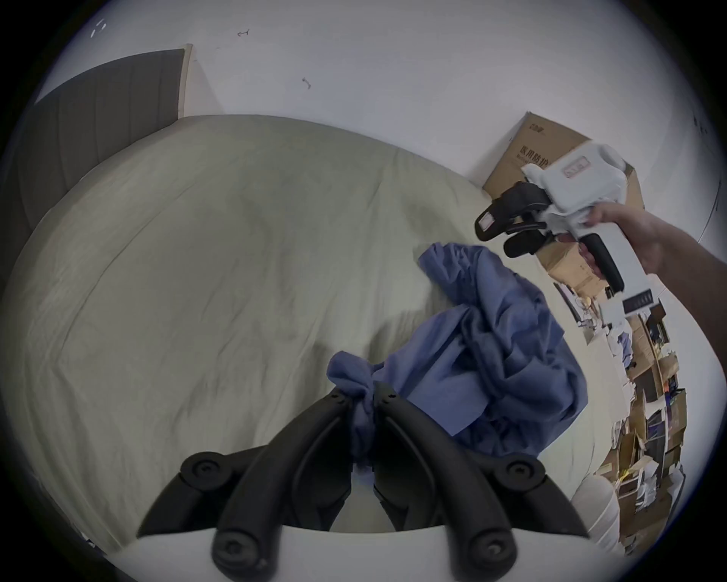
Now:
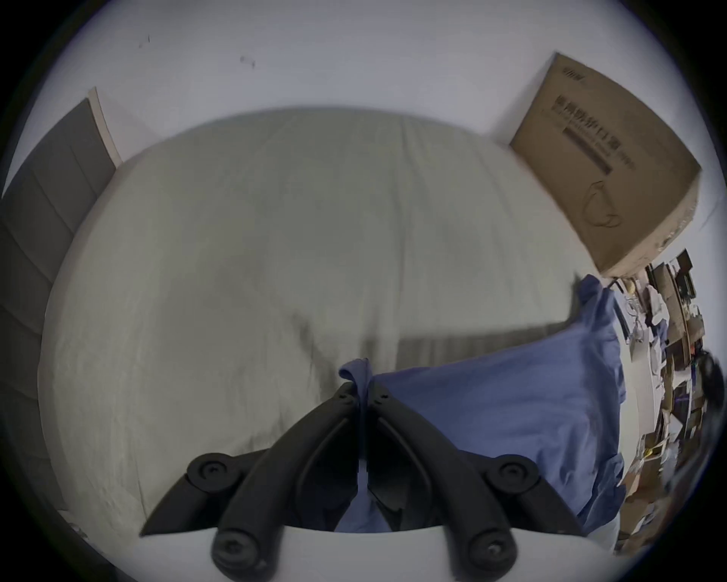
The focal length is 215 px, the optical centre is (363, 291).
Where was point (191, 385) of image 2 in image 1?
[240, 194]
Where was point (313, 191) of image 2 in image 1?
[336, 158]
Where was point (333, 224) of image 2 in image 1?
[345, 171]
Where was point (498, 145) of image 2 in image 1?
[473, 184]
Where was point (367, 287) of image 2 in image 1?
[358, 192]
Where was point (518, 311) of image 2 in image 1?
[452, 236]
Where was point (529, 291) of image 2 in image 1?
[464, 235]
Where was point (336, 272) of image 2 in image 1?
[343, 183]
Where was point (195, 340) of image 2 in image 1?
[252, 182]
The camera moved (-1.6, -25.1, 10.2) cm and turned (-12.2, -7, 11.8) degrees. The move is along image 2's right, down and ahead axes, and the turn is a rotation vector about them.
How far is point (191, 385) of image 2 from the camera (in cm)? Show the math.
In image 1: (240, 194)
Lens distortion: too large to triangulate
Estimated depth ≈ 15.1 cm
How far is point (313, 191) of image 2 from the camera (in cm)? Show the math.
In image 1: (336, 158)
Lens distortion: too large to triangulate
Estimated depth ≈ 28.6 cm
